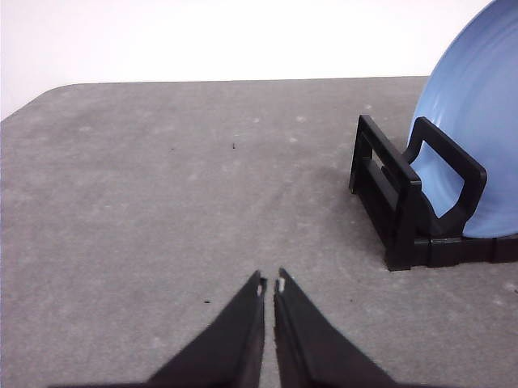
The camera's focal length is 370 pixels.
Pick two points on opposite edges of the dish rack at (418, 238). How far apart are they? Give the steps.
Actual span ≈ 12.8 cm
Opposite edges: (426, 118), (437, 266)
Apparent span = √((437 − 426)² + (266 − 118)²) = 148 px
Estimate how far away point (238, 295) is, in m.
0.104
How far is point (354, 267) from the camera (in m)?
0.284
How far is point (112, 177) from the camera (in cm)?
40.4
